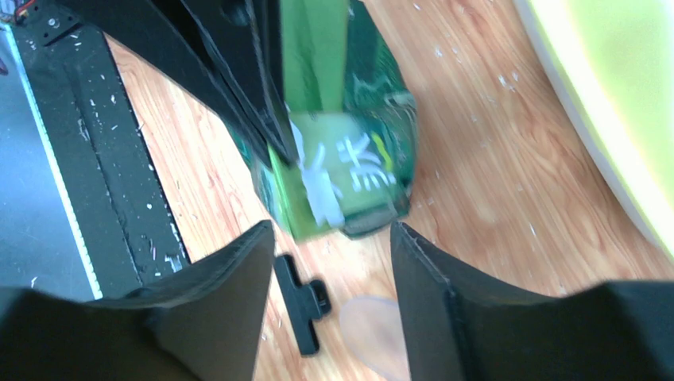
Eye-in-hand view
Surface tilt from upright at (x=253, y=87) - 28 degrees
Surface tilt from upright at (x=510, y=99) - 90 degrees
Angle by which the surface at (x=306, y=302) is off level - 19 degrees
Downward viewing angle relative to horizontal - 77 degrees
